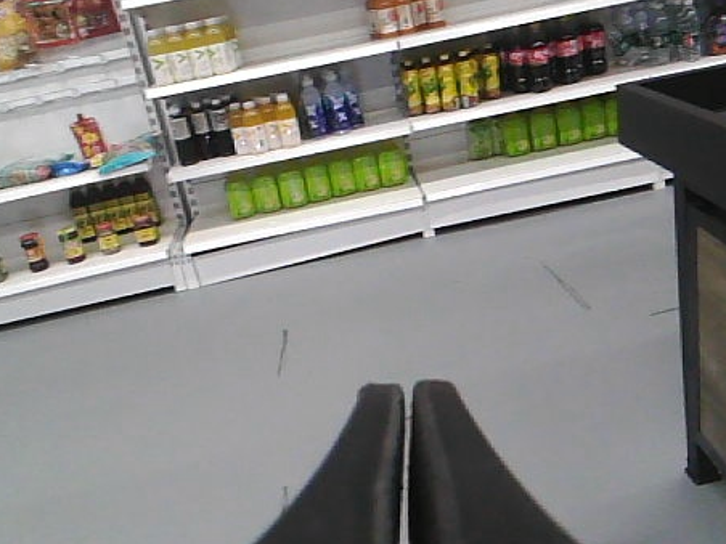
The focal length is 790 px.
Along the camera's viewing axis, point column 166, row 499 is 1.740 m out.
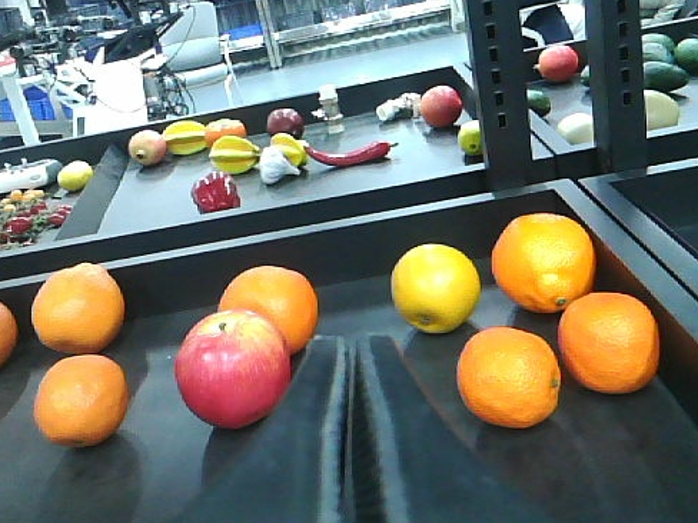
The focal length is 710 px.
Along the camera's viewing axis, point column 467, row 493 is 0.074 m out.
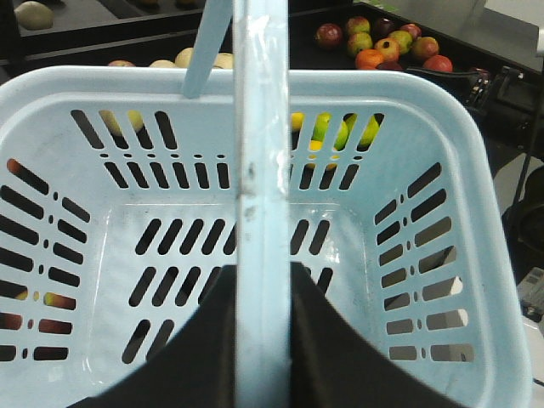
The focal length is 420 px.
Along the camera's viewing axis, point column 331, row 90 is 0.241 m out.
